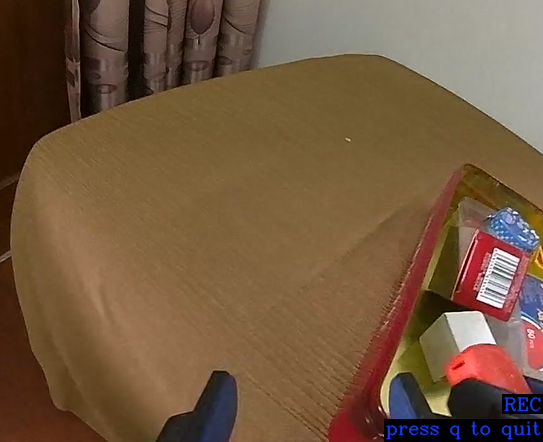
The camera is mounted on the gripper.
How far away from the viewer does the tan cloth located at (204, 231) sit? 0.274 meters
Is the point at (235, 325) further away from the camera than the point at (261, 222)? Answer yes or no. no
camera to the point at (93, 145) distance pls 0.328 meters
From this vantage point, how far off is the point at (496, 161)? 0.445 meters
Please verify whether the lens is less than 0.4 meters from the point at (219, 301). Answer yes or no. yes
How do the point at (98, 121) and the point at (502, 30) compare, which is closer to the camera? the point at (98, 121)
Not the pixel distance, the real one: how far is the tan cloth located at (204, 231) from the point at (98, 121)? 0.186 meters
